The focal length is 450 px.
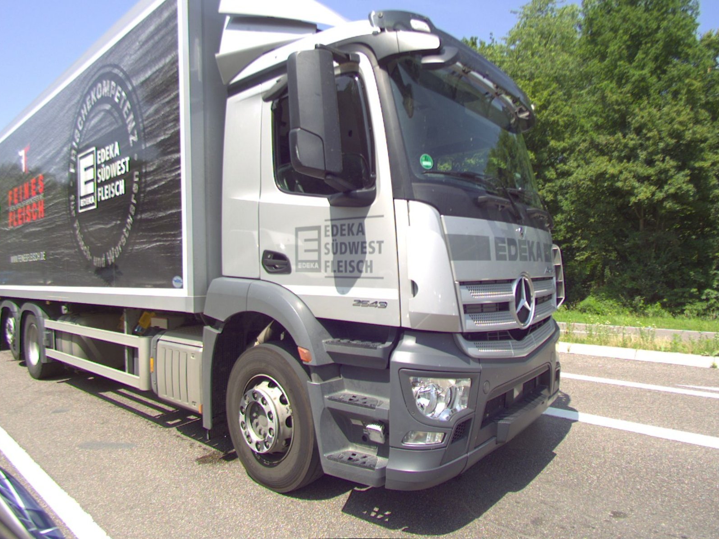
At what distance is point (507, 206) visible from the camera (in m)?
2.86

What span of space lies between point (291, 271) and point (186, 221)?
1.11 m

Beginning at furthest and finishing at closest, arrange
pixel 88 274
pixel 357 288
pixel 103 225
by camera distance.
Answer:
1. pixel 88 274
2. pixel 103 225
3. pixel 357 288

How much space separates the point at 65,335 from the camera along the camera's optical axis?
19.0 feet

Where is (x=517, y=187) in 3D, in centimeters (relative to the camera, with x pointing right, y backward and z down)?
(105, -295, -53)

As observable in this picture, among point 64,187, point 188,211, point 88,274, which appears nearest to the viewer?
point 188,211

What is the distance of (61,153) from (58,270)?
52.4 inches

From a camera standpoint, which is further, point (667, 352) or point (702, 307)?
point (702, 307)

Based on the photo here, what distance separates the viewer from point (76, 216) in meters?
5.03

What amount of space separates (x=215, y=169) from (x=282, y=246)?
1.05 meters

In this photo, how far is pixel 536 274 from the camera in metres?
2.98

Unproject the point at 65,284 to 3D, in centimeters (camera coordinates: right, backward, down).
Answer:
(-353, -546, 17)

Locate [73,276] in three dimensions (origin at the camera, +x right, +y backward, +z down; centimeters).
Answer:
(-324, -515, 7)

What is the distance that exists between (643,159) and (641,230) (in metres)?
3.57

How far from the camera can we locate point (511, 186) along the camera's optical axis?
2969mm

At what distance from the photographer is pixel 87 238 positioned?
486cm

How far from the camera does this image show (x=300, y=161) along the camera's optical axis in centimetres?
332

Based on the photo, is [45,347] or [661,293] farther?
[661,293]

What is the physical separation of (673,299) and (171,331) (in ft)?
72.3

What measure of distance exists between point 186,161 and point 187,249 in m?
0.66

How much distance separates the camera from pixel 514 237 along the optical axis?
9.18 feet

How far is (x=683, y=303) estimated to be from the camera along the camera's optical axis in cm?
2064
